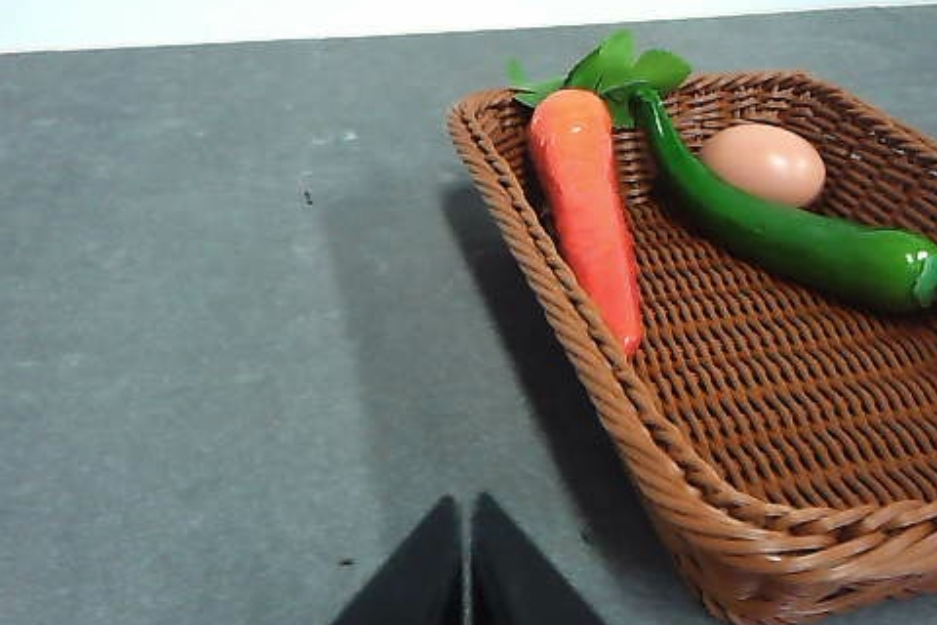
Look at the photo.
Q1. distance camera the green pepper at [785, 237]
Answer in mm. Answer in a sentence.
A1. The estimated depth of the green pepper at [785, 237] from the camera is 372 mm.

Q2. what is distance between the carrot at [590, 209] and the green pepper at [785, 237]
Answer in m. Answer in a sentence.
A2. The distance from the carrot at [590, 209] to the green pepper at [785, 237] is 0.085 m.

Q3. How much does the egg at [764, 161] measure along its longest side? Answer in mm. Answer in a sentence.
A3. The object referred to as the egg at [764, 161] is roughly 54 mm long.

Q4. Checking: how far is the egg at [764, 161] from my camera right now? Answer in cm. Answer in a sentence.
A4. The egg at [764, 161] is at a depth of 40.7 cm.

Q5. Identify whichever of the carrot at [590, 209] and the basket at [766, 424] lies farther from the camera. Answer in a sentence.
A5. In terms of distance to the camera, between the carrot at [590, 209] and the basket at [766, 424] the larger belongs to the carrot.

